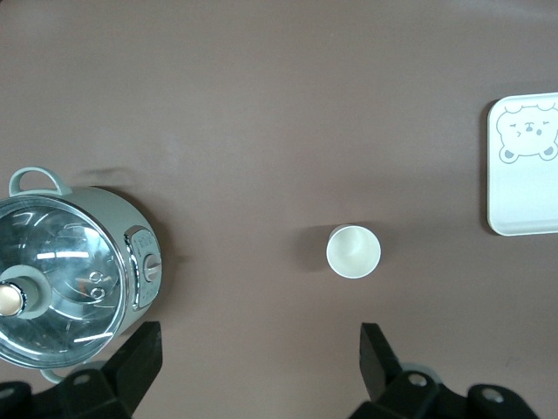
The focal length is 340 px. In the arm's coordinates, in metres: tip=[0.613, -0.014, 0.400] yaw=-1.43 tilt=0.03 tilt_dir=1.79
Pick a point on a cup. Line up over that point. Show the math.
Cup: at (353, 250)
Spot straight below the gripper: (283, 228)
Error right in the image ~ 0.114 m
Error up in the image ~ -0.035 m
Image right, in the arm's axes = (cos(yaw), sin(yaw)) = (cos(-1.43), sin(-1.43)) = (0.140, -0.990)
Image up, in the arm's axes = (-sin(yaw), cos(yaw)) = (0.990, 0.140)
Move = error right * image right + error up * image up = 0.114 * (0.140, -0.990) + (-0.035) * (0.990, 0.140) = (-0.019, -0.118) m
New position = tip + move = (0.613, -0.014) + (-0.019, -0.118) = (0.594, -0.132) m
Length of the move = sqrt((-0.019)**2 + (-0.118)**2) = 0.120 m
Already lined up (within 0.02 m)? 0.120 >= 0.02, so no
